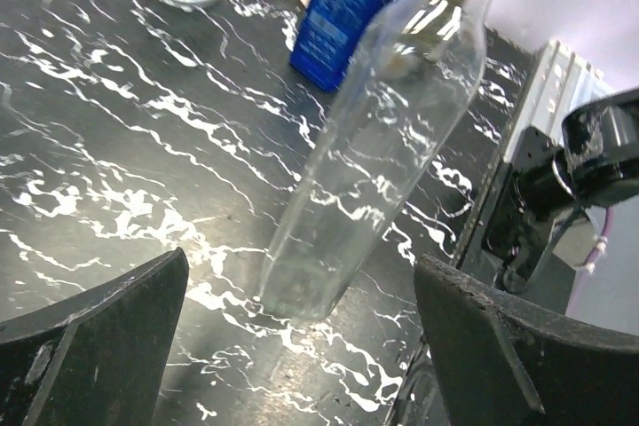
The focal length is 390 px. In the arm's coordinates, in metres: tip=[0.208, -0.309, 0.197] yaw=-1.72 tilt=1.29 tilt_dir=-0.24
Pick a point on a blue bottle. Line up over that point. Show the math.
Blue bottle: pixel (337, 18)
Spot straight below the gripper: (235, 323)
Gap right in the picture ≈ 0.063 m
Gap up in the picture ≈ 0.259 m
Picture right, in the arm's axes = (cos(yaw), sin(yaw)) = (cos(-1.72), sin(-1.72)) = (-0.149, -0.989)
Picture up, in the arm's axes = (-sin(yaw), cos(yaw)) = (0.989, -0.149)
Move = gap right · picture right + gap up · picture up = 0.063 · (-0.149, -0.989) + 0.259 · (0.989, -0.149) = (0.247, -0.101) m
New position = tip + move = (0.208, -0.309) + (0.247, -0.101) = (0.455, -0.410) m
Length of the move = √(0.247² + (-0.101)²) = 0.267 m
Lined up before moving (within 0.02 m)? 0.267 ≥ 0.02, so no
